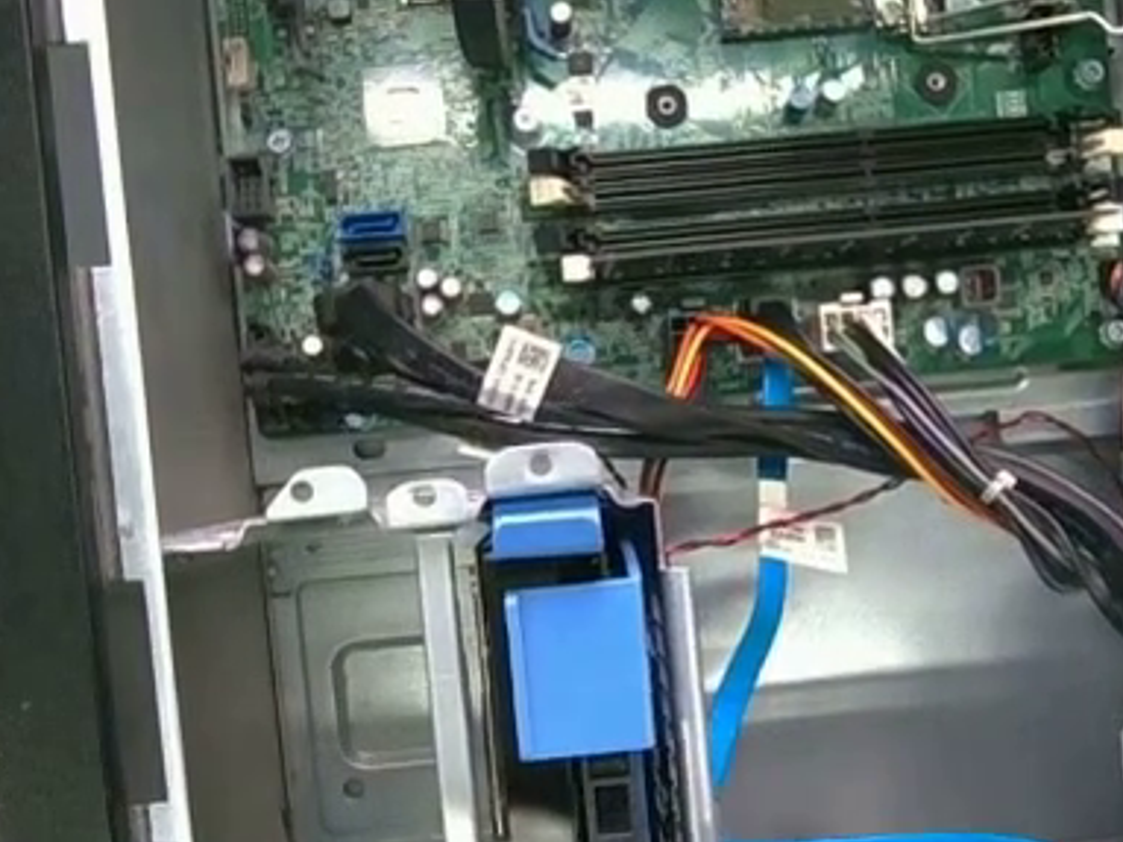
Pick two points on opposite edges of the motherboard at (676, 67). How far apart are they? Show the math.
Physical size ~ 24.3 cm
Opposite edges: (218, 67), (1109, 67)
Size in pixels = 1109 - 218 = 891 px
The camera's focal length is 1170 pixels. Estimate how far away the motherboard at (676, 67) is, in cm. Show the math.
Distance = focal length * physical size / size in pixels = 1170 * 24.3 / 891 = 31.9 cm
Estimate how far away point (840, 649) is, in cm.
33.7
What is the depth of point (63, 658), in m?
0.158
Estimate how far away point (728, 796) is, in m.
0.336
